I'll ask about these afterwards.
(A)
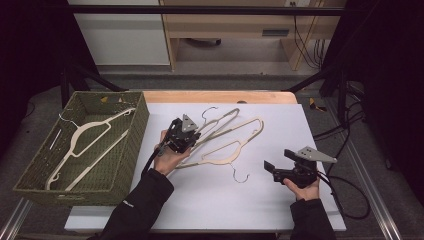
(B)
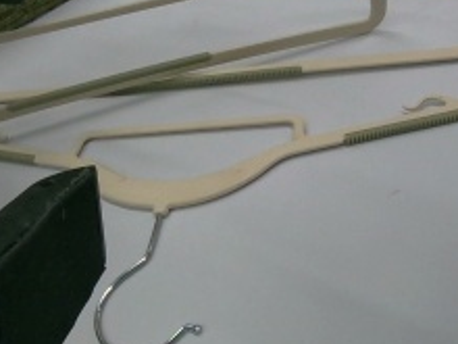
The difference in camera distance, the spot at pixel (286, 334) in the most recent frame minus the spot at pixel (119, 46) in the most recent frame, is -22 centimetres.
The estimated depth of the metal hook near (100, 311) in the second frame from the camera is 22 centimetres.
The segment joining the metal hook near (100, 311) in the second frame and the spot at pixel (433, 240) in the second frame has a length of 16 centimetres.
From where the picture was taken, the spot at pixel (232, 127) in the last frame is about 29 centimetres away.
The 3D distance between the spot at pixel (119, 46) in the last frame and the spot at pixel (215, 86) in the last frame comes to 13 centimetres.
